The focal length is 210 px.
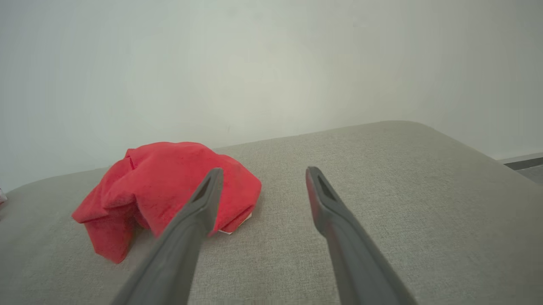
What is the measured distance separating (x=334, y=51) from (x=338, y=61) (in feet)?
0.092

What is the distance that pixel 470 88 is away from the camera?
1.865ft

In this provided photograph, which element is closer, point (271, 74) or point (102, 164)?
point (271, 74)

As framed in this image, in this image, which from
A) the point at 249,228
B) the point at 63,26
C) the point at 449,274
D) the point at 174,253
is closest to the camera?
the point at 174,253

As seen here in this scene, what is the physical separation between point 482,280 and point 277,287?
0.168m

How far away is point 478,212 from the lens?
0.214 metres

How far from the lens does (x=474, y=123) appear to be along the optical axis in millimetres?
614

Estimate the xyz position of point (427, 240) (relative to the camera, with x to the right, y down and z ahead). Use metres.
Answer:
(0.148, 0.069, 0.197)

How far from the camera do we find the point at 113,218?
209mm

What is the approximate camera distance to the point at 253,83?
1.849 feet

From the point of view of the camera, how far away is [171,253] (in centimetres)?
6.4

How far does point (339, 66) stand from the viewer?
0.547 metres

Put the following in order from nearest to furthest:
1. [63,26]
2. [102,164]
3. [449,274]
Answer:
[449,274] → [63,26] → [102,164]

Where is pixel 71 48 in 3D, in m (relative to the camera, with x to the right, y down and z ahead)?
(-0.527, -0.318, 0.510)

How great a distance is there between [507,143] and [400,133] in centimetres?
57.8

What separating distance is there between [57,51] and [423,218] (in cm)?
86.8

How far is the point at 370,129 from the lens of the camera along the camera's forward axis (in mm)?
438

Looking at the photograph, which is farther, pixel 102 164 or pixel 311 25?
pixel 102 164

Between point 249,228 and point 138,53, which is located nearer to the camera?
point 249,228

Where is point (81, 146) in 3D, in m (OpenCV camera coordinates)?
(-0.609, -0.072, 0.636)

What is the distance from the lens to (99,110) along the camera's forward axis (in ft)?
1.920

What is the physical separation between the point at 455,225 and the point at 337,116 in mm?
455

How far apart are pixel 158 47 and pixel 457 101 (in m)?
0.833
